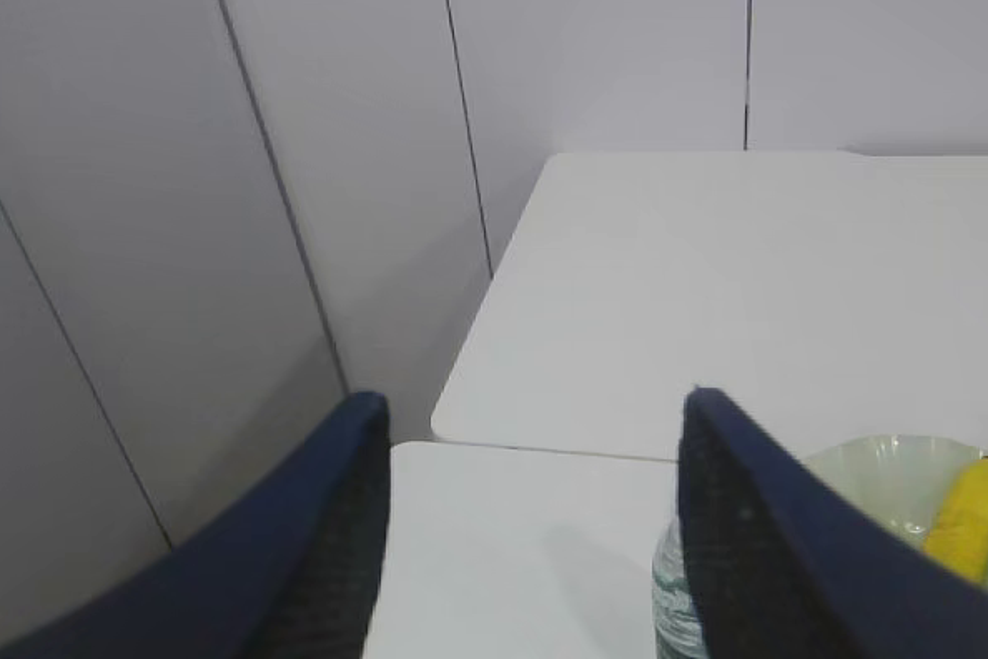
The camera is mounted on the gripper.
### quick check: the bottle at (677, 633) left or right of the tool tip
Right

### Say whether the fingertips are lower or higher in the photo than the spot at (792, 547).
Higher

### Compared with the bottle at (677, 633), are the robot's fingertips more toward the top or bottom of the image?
Top

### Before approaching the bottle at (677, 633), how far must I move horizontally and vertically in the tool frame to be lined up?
Right: 8.2 centimeters / down: 28.7 centimeters

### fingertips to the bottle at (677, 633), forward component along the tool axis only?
23.6 centimeters

